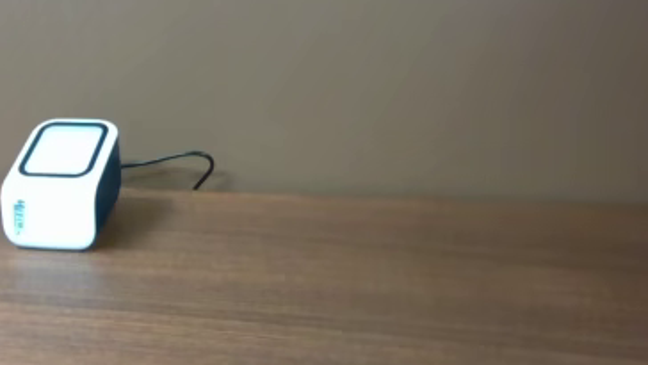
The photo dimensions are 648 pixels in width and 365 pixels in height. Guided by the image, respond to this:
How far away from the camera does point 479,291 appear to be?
0.48 m

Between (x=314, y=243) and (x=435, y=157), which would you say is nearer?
(x=314, y=243)

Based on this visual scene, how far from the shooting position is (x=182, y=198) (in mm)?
598

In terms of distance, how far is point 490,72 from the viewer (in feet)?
1.94

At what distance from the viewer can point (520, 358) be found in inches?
15.90

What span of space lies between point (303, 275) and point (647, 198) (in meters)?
0.38

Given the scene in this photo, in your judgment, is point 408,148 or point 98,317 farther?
point 408,148

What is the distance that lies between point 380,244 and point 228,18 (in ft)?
0.85

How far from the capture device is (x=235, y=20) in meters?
0.56

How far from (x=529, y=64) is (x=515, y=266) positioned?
198mm

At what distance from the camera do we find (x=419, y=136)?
0.61m

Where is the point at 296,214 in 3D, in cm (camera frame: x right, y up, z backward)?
(-3.0, -3.2, -58.2)

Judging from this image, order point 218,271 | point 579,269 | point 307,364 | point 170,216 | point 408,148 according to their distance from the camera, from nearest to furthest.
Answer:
point 307,364 → point 218,271 → point 579,269 → point 170,216 → point 408,148

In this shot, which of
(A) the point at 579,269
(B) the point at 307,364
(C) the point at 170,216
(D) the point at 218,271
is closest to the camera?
(B) the point at 307,364

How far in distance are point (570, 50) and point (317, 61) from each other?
0.23 metres

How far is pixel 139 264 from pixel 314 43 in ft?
0.89

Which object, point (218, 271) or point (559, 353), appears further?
point (218, 271)

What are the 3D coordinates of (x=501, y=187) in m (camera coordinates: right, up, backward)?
(0.179, -0.007, -0.639)

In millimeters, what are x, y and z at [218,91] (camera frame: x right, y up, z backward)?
(-111, 94, -593)

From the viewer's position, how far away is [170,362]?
0.37 metres

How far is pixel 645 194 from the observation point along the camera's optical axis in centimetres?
64.5

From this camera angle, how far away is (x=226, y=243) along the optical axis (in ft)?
1.70

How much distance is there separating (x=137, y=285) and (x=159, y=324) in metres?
0.06
